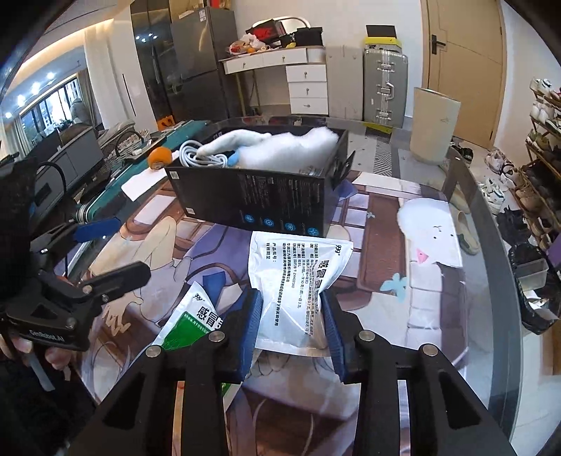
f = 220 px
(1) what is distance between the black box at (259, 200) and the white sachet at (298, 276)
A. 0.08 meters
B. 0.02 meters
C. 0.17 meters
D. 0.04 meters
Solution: A
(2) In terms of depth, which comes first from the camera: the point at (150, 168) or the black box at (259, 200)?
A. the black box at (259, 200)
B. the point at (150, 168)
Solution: A
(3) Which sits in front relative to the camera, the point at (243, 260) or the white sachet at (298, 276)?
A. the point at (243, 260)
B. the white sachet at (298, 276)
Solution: B
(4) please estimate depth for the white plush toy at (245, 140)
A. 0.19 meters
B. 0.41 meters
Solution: A
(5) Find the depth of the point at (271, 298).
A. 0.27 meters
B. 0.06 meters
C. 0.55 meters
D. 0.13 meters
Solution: D
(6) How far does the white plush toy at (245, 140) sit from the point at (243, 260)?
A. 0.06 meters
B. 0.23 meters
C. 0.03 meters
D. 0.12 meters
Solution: D
